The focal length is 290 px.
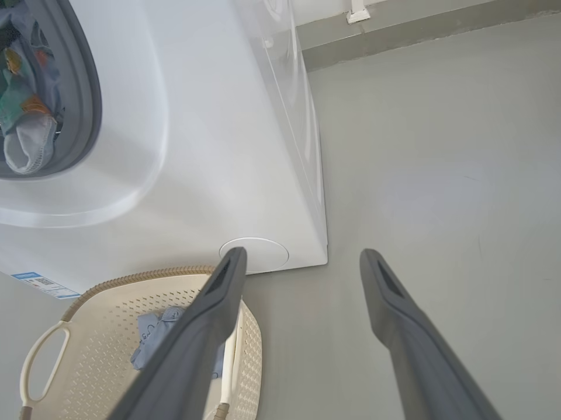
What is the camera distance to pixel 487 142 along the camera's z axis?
1.709 feet

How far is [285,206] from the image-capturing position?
1.135ft

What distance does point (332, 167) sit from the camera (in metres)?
0.610

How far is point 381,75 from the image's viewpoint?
78.6cm

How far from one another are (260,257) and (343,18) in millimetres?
858

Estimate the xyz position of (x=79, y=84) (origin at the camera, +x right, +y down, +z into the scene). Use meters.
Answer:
(-0.175, -0.110, 0.254)

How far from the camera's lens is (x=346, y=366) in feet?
1.190

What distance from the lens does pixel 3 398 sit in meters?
0.508

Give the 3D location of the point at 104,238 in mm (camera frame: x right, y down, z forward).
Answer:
(-244, 40, 408)

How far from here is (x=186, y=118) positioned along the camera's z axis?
25.8cm

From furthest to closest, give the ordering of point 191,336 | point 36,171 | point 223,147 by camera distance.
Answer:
point 36,171 → point 223,147 → point 191,336

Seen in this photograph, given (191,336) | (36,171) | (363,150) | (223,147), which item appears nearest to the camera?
(191,336)

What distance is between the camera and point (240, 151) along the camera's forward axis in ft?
0.933

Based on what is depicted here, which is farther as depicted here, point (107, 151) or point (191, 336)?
point (107, 151)

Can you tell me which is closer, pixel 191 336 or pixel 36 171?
pixel 191 336

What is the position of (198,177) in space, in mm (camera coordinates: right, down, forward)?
(-87, -35, 313)

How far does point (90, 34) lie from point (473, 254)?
0.506 metres

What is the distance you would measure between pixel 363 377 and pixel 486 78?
2.348ft

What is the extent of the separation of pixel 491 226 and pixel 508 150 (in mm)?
182

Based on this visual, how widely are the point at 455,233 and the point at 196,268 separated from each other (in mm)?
387

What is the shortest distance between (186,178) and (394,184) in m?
0.382

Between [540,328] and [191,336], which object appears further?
[540,328]

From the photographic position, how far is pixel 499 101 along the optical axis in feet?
1.907
